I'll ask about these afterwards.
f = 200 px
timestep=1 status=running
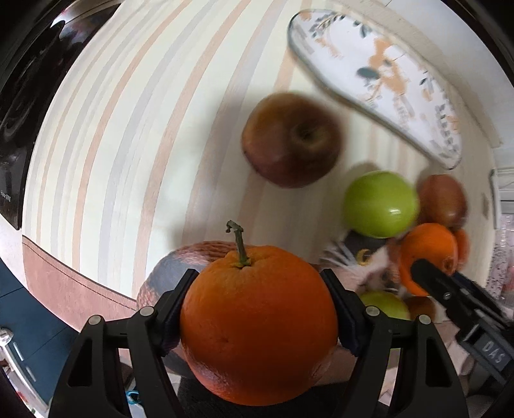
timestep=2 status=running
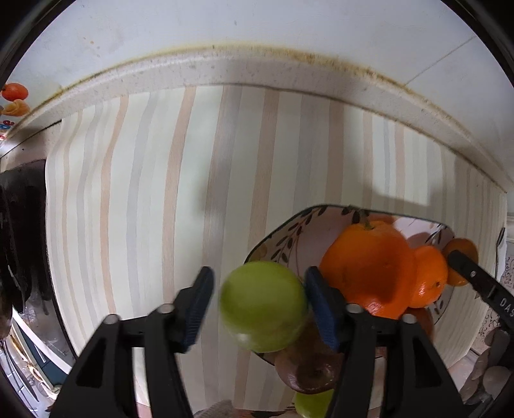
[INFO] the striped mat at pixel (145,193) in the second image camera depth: 16.1 centimetres
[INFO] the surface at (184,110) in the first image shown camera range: 13.5 centimetres
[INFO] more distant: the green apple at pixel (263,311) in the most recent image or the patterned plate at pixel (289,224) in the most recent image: the patterned plate
